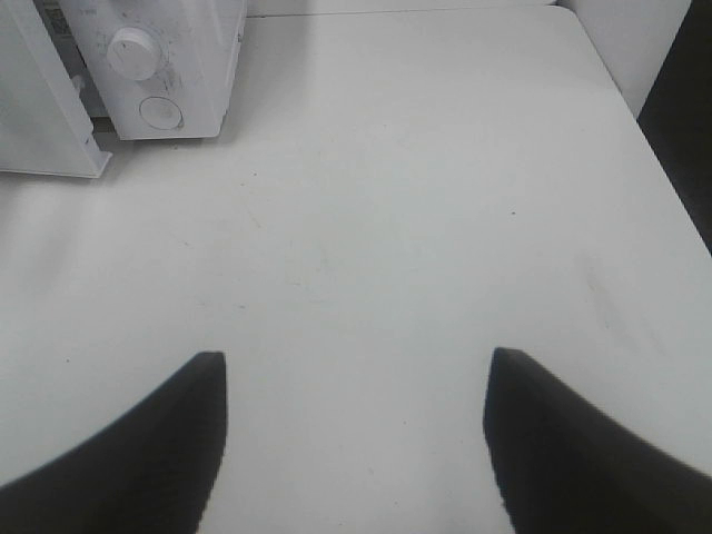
Distance from the fingertips to the round button seen at (x=135, y=55): 39.7 centimeters.
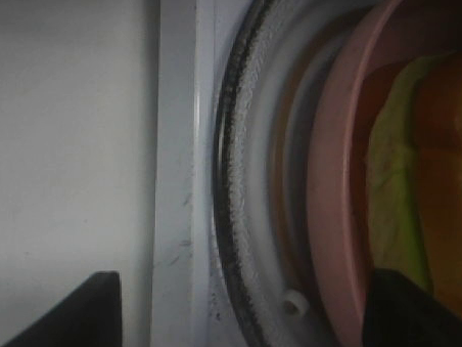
Distance from the fingertips to the pink plate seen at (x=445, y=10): 21.2 centimeters.
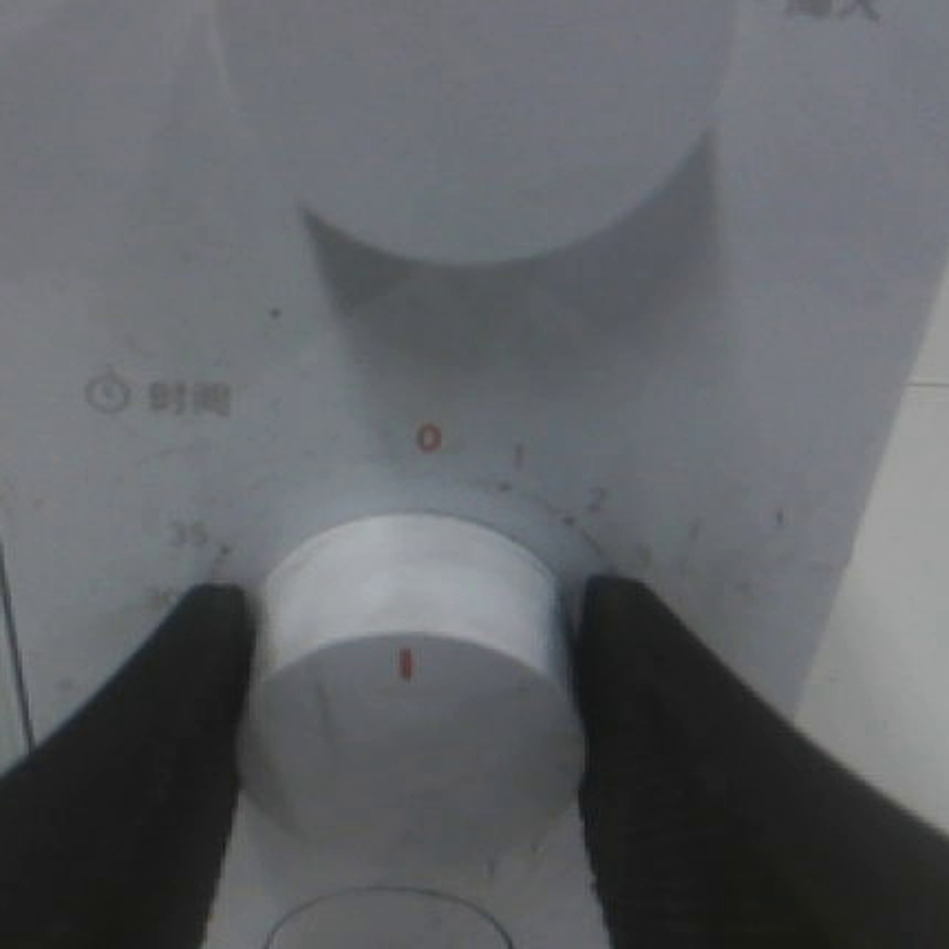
Distance from the fingertips to the round button seen at (x=473, y=71): 6.8 centimeters.
